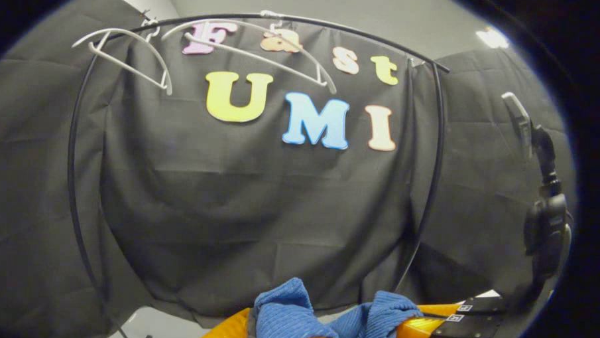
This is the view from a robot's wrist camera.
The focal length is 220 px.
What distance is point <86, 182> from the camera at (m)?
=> approx. 0.625 meters
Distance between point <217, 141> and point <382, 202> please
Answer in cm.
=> approx. 95.3 centimeters
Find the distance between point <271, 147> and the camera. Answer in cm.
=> approx. 100.0 centimeters
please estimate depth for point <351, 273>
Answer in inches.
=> approx. 45.8 inches
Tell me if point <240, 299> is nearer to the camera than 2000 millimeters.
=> yes
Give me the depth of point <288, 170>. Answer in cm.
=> approx. 103.0 centimeters
